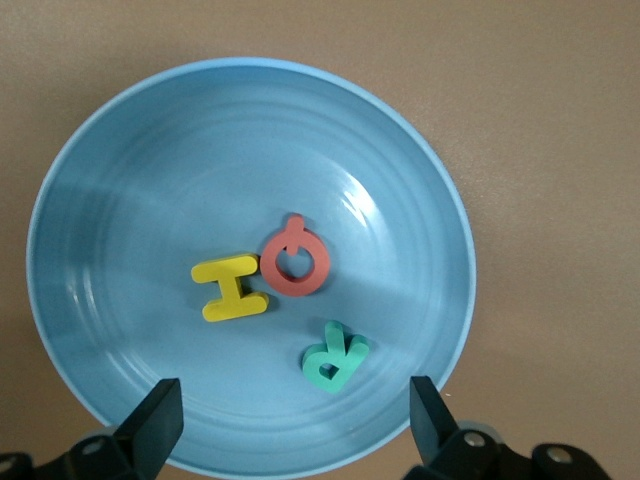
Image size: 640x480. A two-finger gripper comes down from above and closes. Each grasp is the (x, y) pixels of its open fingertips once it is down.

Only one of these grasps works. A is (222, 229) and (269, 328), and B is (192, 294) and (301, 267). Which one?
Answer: A

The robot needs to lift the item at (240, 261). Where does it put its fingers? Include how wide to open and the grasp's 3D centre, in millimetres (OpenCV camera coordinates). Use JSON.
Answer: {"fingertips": [[235, 220], [296, 326]], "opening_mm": 62, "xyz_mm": [-27, 16, 190]}

